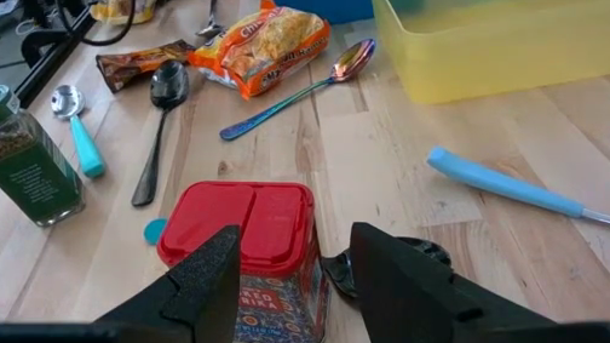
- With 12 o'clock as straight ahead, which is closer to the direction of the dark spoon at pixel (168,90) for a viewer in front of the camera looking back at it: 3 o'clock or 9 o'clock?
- 3 o'clock.
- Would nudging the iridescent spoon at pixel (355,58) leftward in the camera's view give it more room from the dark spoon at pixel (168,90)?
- No.
